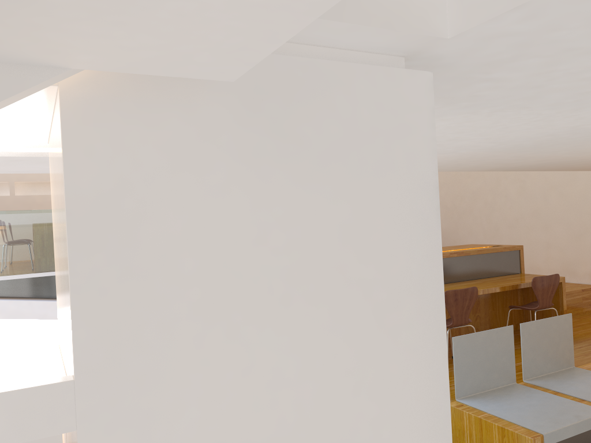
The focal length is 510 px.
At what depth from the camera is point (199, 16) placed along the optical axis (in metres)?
0.35

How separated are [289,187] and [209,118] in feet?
0.39

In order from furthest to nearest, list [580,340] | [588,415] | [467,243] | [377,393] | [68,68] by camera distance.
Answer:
[467,243] → [580,340] → [588,415] → [377,393] → [68,68]

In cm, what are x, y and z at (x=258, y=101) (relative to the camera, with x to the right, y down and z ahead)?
(-4, -14, 58)

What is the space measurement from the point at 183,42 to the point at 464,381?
8.88 feet

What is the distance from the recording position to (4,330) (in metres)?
9.43

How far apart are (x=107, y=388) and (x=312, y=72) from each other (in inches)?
16.3

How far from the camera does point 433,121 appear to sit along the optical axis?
0.70m

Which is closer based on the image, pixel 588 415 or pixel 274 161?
pixel 274 161

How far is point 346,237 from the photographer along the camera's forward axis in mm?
631

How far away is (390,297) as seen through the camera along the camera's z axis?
66 centimetres

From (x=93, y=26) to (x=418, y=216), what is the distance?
18.3 inches

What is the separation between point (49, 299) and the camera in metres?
6.46

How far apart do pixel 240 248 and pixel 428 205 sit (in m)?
0.28

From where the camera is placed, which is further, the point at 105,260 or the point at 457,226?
the point at 457,226

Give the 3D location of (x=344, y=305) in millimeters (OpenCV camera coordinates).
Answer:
(60, 103, 627)

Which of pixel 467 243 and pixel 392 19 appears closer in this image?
pixel 392 19

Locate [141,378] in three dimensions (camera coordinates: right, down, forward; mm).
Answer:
(-155, 158, 516)

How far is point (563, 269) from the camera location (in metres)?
6.87

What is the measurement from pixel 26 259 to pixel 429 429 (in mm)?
6436

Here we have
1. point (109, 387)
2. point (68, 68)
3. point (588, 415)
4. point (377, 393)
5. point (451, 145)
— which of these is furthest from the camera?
point (588, 415)

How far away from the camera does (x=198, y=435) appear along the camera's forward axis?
1.77ft

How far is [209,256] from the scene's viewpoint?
55cm
